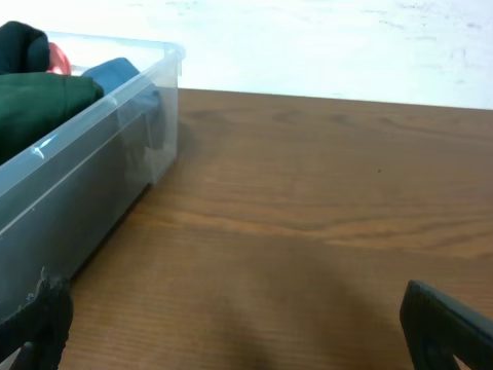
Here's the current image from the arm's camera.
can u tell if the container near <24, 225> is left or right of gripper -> Left.
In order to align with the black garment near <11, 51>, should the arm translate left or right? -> Left.
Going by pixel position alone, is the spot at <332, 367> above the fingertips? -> No.
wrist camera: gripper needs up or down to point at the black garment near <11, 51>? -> Up.
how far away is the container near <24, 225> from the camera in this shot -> 20.9 centimetres.
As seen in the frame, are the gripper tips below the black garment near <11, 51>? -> Yes.
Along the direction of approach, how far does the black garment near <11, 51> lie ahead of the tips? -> 28.5 centimetres.
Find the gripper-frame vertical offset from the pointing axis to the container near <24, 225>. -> 4.0 centimetres down.
